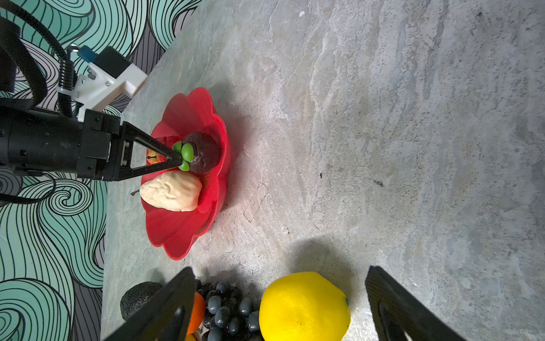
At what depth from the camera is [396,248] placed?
0.17 metres

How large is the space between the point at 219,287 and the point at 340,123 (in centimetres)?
24.1

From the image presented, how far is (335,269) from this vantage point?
19.7 cm

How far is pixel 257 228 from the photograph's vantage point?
0.856 ft

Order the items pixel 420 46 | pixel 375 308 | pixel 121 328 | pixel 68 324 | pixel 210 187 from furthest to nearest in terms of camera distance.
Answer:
1. pixel 68 324
2. pixel 210 187
3. pixel 420 46
4. pixel 375 308
5. pixel 121 328

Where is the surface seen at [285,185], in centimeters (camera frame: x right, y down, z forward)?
(0.7, 2.1, 24.3)

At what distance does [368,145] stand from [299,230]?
116 mm

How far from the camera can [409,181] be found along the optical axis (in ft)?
0.56

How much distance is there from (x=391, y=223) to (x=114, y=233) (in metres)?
0.73

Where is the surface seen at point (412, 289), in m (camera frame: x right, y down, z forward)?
(0.110, 0.094, 0.159)

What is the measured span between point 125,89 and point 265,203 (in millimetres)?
221

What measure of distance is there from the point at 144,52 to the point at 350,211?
0.67 meters

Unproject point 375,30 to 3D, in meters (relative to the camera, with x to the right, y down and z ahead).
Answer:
(0.101, -0.137, 0.203)

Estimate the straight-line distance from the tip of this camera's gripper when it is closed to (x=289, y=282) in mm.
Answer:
89

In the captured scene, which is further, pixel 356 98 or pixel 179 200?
pixel 179 200

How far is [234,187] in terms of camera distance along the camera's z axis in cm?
29.7

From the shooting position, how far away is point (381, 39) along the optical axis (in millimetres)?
198

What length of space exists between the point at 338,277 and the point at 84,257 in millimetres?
810

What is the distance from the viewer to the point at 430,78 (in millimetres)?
170

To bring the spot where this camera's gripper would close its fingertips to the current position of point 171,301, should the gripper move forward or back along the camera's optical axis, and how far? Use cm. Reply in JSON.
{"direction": "back", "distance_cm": 2.1}

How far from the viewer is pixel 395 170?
0.18 metres

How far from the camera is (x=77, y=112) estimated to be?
230 millimetres

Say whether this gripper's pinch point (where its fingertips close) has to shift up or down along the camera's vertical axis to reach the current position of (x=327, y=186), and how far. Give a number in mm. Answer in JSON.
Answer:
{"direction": "up", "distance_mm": 31}

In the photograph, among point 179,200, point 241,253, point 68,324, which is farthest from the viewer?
point 68,324

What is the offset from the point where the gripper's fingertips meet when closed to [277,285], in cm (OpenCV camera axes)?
(-0.2, 5.1, 8.2)

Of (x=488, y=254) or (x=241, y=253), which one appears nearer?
(x=488, y=254)
